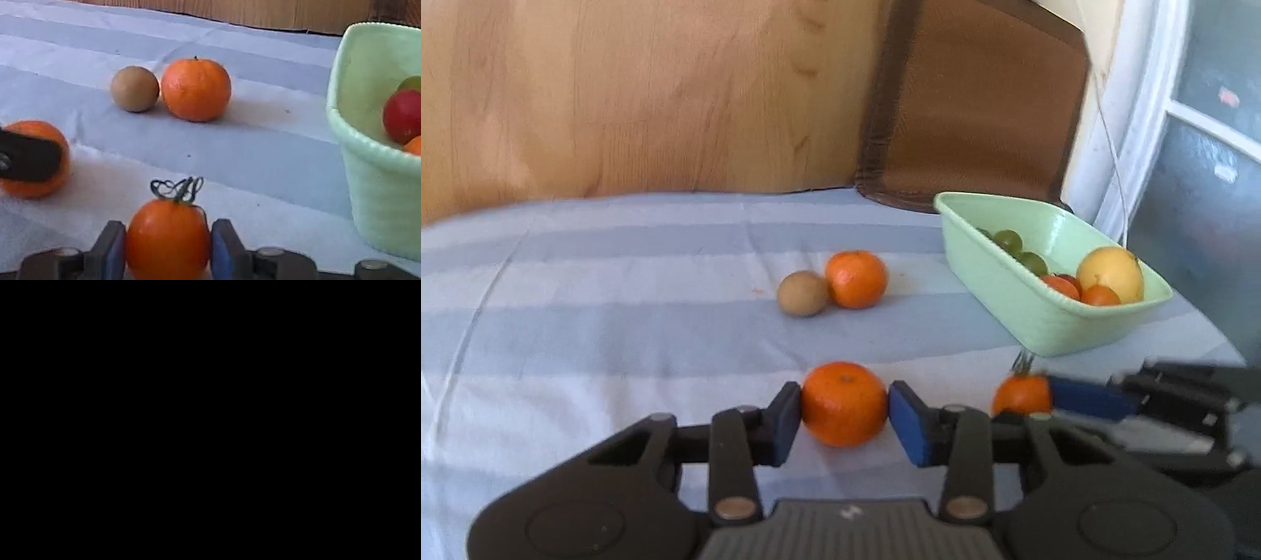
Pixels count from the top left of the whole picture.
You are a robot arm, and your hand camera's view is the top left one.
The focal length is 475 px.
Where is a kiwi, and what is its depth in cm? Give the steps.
Pixel: (136, 89)
Opposite edges: (109, 89), (159, 89)
Size in pixels = 159 - 109 = 50 px
Physical size ≈ 2.9 cm
Depth = focal length * physical size / size in pixels = 475 * 2.9 / 50 = 27.6 cm
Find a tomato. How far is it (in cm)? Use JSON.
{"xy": [167, 245], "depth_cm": 12.8}
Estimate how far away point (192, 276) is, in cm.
13.2
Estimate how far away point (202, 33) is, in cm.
42.9
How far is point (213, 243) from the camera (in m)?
0.126
